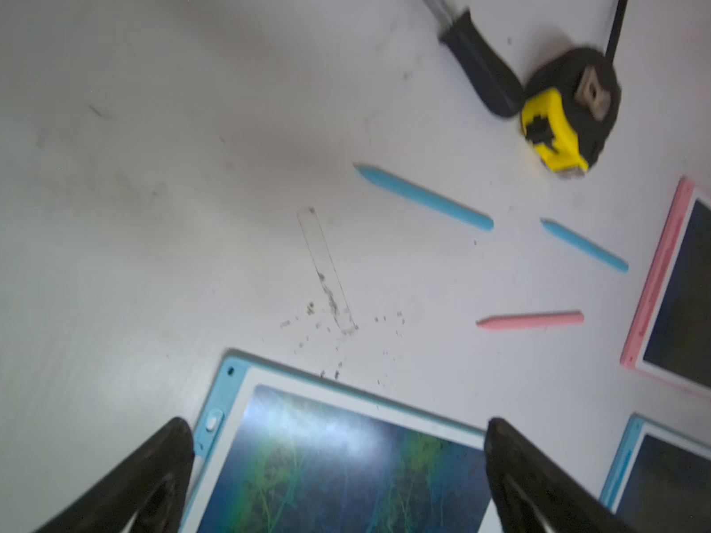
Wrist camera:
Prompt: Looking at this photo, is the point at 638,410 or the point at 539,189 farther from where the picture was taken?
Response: point at 638,410

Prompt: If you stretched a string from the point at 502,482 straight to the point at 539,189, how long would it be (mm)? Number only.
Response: 227

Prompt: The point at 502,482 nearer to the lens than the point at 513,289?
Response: yes

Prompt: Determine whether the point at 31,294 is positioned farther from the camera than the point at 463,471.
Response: no

